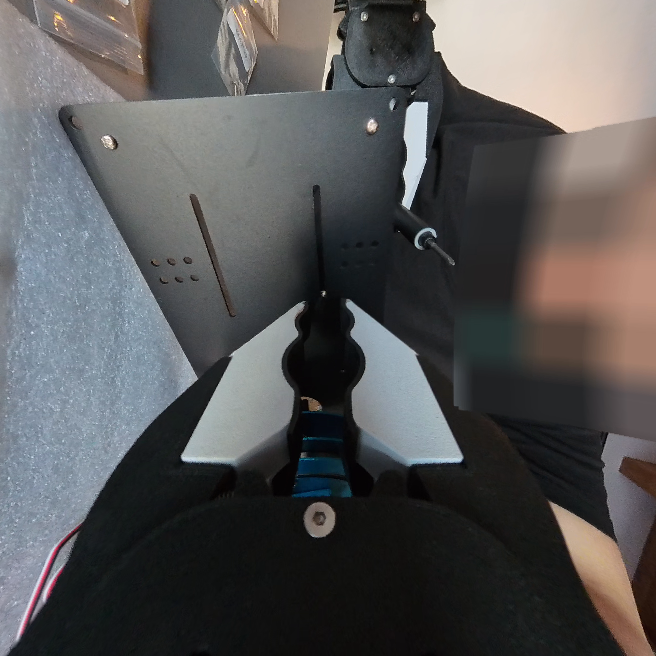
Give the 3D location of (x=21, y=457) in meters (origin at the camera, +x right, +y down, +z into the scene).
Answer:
(-0.119, 0.050, 0.107)

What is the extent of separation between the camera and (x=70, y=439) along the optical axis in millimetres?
124

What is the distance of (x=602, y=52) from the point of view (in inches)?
72.57

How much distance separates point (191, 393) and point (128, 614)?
0.048 metres

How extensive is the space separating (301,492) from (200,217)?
16.0 centimetres

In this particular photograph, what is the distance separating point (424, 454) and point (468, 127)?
437 mm

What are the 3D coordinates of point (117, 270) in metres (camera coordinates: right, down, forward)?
(-0.101, -0.028, 0.132)

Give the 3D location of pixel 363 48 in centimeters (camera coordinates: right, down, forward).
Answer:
(2.7, -21.1, 20.7)

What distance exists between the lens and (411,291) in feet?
1.174

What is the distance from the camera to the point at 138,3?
0.403ft

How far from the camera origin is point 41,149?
0.098m

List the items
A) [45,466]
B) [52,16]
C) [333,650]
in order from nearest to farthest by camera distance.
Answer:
[333,650], [52,16], [45,466]

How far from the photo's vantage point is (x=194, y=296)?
0.154 m

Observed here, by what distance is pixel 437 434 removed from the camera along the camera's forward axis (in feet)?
0.228

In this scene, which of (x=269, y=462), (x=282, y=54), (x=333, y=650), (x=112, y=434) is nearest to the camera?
(x=333, y=650)

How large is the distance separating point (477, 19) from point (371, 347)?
9.980ft

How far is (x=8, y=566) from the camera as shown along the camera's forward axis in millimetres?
109

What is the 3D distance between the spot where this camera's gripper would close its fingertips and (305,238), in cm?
3.5

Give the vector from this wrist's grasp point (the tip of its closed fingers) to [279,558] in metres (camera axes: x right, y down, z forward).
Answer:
(-0.007, 0.052, -0.107)

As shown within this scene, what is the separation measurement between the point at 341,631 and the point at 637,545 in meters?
3.584

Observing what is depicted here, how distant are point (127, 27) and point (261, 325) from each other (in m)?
0.144

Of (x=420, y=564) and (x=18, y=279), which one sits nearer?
(x=420, y=564)

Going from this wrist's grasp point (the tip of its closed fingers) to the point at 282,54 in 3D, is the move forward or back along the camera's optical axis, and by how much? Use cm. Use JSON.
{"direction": "forward", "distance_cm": 9.5}

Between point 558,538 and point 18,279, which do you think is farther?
point 18,279

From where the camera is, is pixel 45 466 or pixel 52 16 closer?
pixel 52 16

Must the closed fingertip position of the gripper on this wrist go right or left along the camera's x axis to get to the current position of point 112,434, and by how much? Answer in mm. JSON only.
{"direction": "left", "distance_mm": 112}

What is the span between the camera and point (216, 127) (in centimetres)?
10.8
